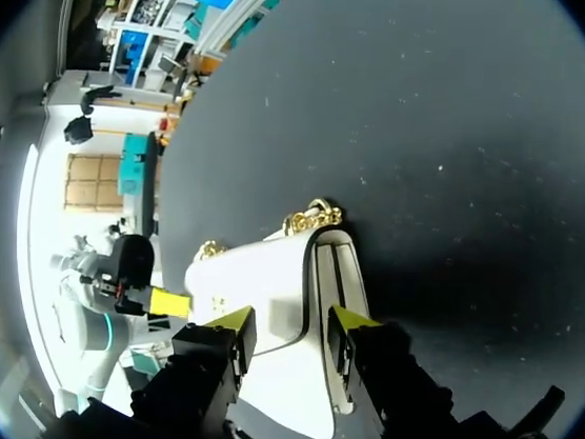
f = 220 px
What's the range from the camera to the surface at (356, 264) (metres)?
0.125 m, roughly.
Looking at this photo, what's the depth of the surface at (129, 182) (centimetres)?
Maybe 110.1 cm.
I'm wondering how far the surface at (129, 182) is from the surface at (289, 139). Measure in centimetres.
It comes to 136.7 cm.
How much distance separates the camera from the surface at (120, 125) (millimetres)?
2315 mm or so.
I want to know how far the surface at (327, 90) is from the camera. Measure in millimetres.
Close to 156 mm.
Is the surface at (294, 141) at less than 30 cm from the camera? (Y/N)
Y
